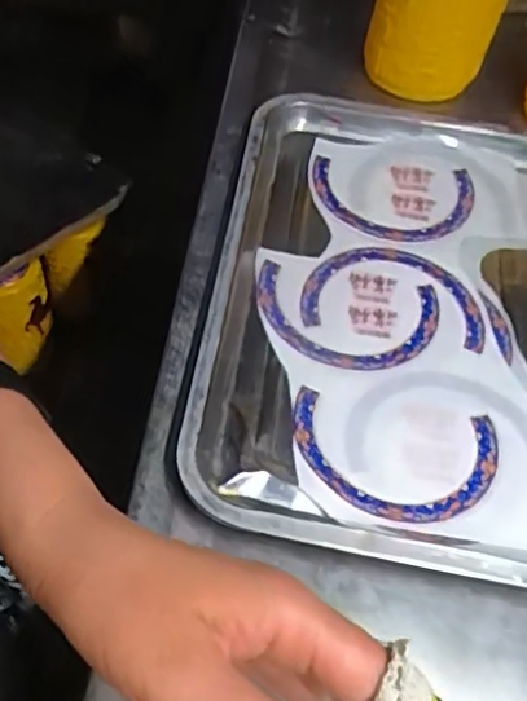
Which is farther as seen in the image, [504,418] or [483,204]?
[483,204]

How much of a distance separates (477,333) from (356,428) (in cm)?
11.7

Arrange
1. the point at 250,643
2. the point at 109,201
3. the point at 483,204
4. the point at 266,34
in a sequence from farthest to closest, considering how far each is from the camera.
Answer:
the point at 109,201 > the point at 266,34 > the point at 483,204 > the point at 250,643

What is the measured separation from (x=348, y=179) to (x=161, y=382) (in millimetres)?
232

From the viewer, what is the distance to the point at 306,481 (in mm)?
393

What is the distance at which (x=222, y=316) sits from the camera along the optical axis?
0.434 m

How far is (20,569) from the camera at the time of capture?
0.775 feet

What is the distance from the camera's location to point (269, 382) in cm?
43.5

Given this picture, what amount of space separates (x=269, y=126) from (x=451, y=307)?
190 mm

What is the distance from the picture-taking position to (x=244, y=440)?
401 mm

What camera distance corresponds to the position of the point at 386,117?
59.3cm

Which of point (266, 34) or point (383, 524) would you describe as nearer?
point (383, 524)

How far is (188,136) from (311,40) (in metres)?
0.971

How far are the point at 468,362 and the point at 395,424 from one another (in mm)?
72

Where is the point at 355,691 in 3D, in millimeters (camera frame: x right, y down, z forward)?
(29, 111, 234)

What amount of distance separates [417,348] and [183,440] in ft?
0.561

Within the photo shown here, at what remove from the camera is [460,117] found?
1.939 feet

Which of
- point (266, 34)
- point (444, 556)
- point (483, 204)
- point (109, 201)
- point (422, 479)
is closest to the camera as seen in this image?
point (444, 556)

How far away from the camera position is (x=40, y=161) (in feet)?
2.710

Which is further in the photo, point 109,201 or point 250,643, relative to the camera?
point 109,201

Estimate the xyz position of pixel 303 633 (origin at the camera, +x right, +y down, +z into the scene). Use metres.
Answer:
(0.013, 0.092, 0.234)

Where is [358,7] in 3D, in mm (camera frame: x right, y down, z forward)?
(85, -323, 741)

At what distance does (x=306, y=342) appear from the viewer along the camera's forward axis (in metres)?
0.459
